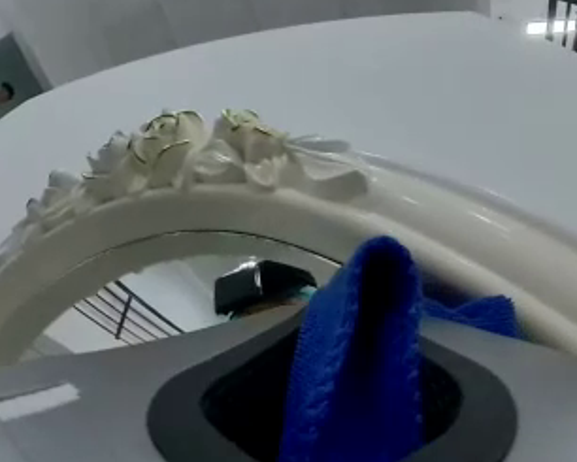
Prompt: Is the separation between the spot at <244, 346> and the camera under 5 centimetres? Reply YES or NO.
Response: NO

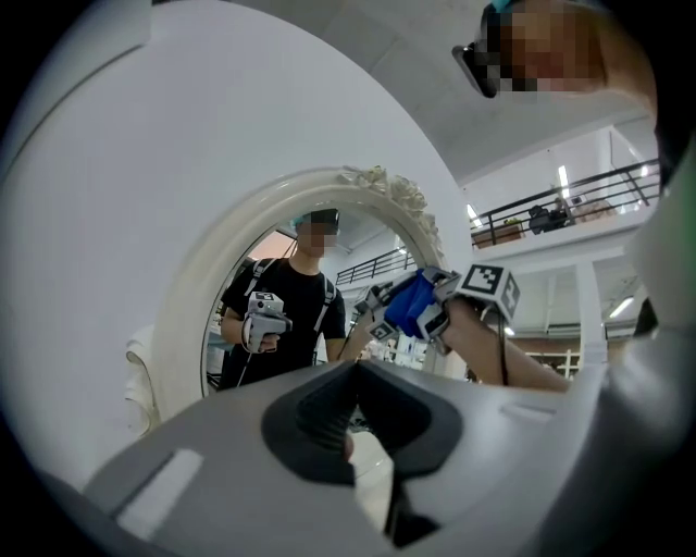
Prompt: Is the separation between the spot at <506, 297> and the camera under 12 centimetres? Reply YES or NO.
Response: NO

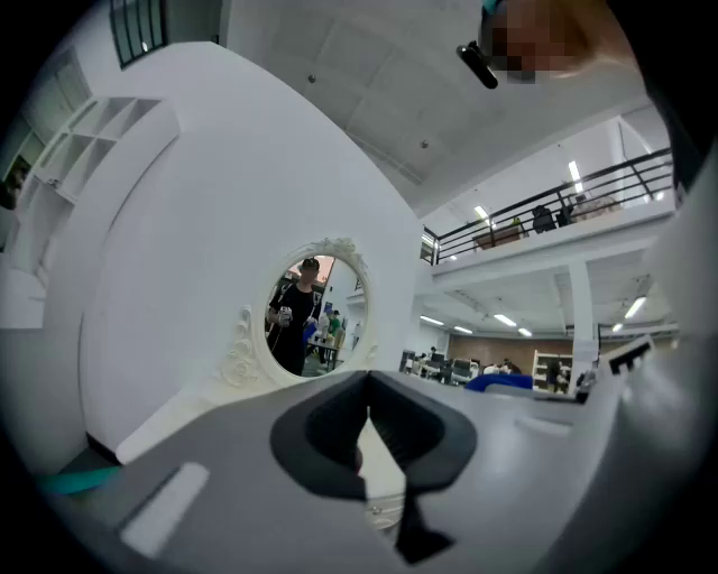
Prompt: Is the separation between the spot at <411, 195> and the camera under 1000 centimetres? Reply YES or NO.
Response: YES

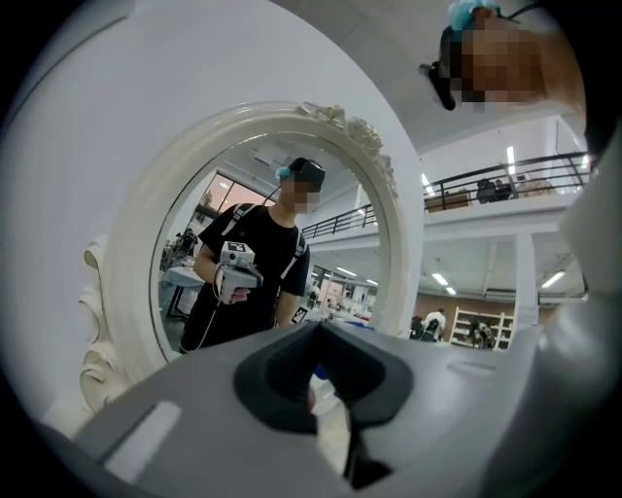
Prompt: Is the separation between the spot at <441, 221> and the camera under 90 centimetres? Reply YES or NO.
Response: NO

